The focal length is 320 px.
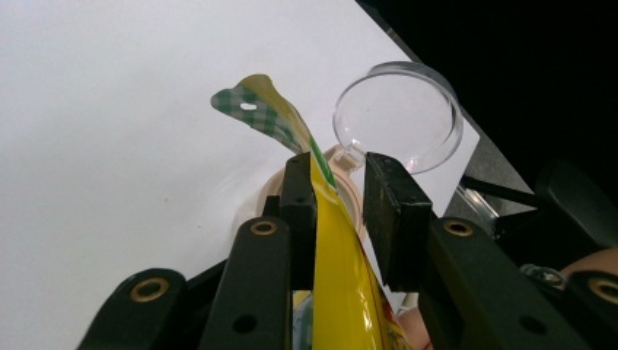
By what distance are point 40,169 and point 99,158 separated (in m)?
0.038

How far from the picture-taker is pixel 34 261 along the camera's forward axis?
0.706 ft

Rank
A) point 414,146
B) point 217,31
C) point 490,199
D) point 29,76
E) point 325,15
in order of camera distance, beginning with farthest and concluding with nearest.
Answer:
point 490,199 > point 325,15 > point 217,31 > point 29,76 > point 414,146

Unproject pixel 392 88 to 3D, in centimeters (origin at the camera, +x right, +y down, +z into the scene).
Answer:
(5.0, -5.0, 18.5)

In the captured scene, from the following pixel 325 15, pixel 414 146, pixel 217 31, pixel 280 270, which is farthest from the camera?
pixel 325 15

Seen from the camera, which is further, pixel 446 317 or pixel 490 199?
pixel 490 199

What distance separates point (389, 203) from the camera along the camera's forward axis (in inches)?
3.27

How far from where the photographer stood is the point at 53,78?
0.254m

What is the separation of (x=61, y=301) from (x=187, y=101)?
185mm

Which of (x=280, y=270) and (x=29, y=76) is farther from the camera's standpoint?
(x=29, y=76)

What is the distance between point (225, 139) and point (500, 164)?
153.3 centimetres

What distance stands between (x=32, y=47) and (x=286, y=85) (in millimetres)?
222

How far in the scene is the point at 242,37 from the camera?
34.6cm

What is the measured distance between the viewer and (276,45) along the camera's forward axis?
0.362 metres

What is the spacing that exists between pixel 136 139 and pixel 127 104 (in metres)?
0.033

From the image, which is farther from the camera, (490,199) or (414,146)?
(490,199)

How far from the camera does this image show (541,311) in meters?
0.052

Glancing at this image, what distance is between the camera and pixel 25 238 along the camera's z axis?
217mm

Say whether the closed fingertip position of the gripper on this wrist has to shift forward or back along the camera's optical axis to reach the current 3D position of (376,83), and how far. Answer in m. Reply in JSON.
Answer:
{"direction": "forward", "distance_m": 0.072}

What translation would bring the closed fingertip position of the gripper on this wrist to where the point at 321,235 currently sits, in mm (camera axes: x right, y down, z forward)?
(-7, 9, -31)

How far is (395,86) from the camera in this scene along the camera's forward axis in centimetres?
18.3

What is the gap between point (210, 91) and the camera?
0.310 metres

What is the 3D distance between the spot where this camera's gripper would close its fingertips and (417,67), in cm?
10.7

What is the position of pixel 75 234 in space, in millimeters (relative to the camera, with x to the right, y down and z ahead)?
(-171, 44, 230)

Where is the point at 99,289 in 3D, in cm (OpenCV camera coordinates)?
(-15.0, 8.3, 22.6)

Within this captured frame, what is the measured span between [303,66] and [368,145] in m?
0.187

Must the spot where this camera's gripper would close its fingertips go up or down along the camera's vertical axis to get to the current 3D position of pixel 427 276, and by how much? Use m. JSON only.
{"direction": "down", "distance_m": 0.019}
